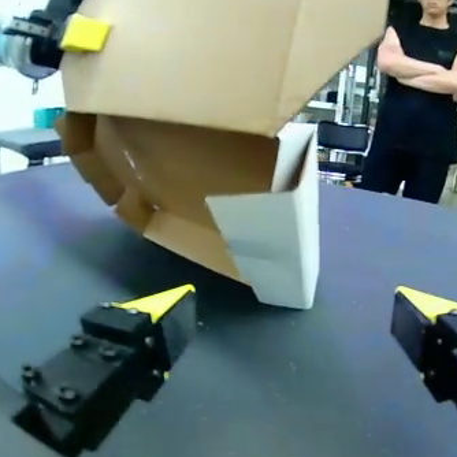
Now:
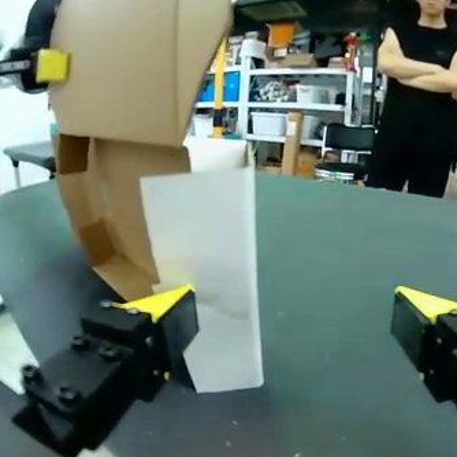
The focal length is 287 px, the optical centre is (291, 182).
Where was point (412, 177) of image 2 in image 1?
[408, 180]
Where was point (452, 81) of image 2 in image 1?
[454, 82]
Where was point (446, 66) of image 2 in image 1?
[448, 67]
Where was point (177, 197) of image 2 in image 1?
moved
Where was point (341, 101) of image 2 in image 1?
[332, 99]
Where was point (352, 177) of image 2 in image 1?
[343, 177]
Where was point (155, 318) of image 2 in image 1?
on the gripper
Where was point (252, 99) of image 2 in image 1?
hidden
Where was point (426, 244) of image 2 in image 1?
[445, 260]
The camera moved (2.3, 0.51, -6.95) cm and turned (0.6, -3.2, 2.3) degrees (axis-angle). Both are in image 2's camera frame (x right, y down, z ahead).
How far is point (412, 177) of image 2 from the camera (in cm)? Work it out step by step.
In image 1: (408, 180)
Lens distortion: too large to triangulate
Depth by eye ≈ 127.4 cm
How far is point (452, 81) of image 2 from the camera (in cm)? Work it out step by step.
In image 1: (454, 82)
Lens distortion: too large to triangulate
Depth by eye ≈ 101.8 cm
